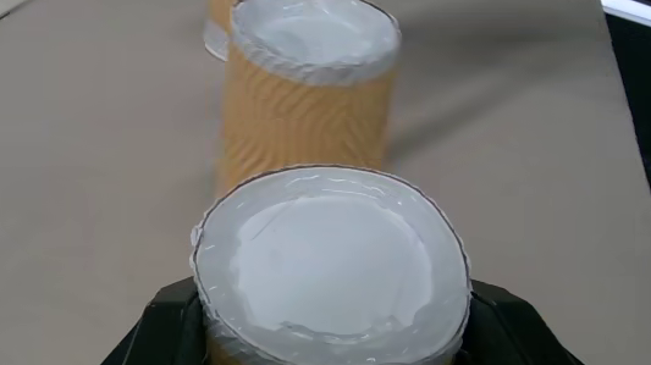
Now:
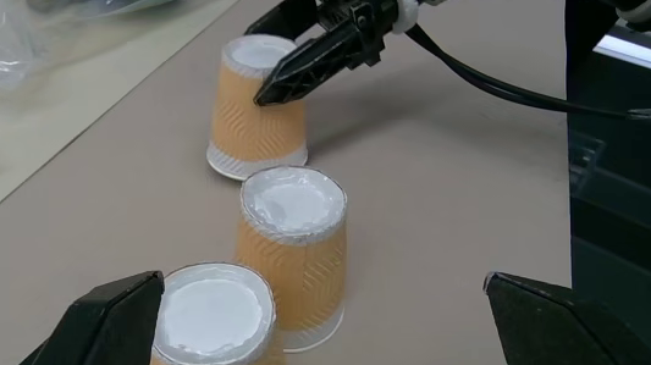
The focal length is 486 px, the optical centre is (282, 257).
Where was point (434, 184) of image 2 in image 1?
[466, 80]
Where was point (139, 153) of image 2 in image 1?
[87, 37]
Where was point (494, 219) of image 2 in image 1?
[544, 119]
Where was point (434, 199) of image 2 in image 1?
[469, 96]
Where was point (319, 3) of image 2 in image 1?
out of view
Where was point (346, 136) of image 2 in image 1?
hidden
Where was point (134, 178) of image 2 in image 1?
[80, 64]
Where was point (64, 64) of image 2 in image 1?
out of view
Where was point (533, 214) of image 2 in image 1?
[589, 115]
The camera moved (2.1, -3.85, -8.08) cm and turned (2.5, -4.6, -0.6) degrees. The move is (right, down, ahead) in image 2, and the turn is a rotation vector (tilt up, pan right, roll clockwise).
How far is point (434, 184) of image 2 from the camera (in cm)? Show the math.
In image 1: (466, 80)
Lens distortion: small
Without the rotation = (466, 80) rotated by (-2.5, 4.6, 0.6) degrees = (511, 100)
Disparity in y = 100 - 184 = -84 px
Pixels from centre = 100 - 257 = -157 px
Depth = (focal length · move down - pixels from centre · move ahead) / disparity = (486 · (-3.85) - (-157) · (-8.08)) / (-84) = (-1871.1 - 1268.56) / (-84) = -3139.66 / (-84) = 37.4 cm
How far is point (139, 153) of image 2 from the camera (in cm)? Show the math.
In image 1: (87, 37)
Lens distortion: small
Without the rotation = (87, 37) rotated by (-2.5, 4.6, 0.6) degrees = (136, 66)
Disparity in y = 66 - 153 = -87 px
Pixels from centre = 66 - 257 = -191 px
Depth = (focal length · move down - pixels from centre · move ahead) / disparity = (486 · (-3.85) - (-191) · (-8.08)) / (-87) = (-1871.1 - 1543.28) / (-87) = -3414.38 / (-87) = 39.2 cm
